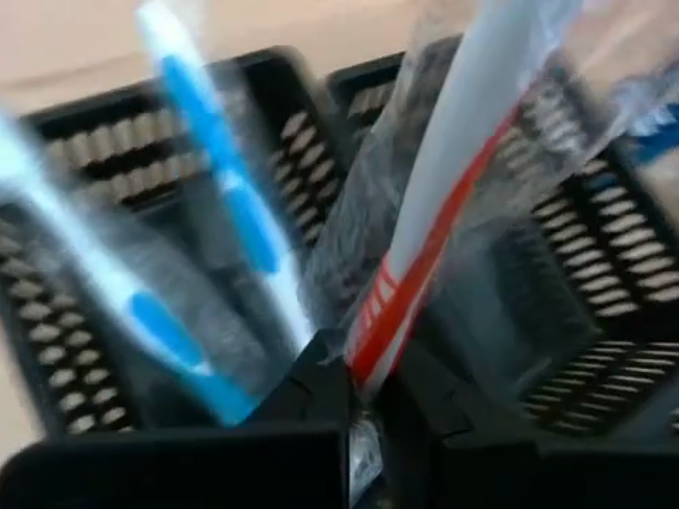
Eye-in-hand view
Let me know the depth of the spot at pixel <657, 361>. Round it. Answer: Close to 18 cm.
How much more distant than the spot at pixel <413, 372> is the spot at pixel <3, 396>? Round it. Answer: The spot at pixel <3, 396> sits 7 cm further back.
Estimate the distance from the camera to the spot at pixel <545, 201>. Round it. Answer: Roughly 22 cm.
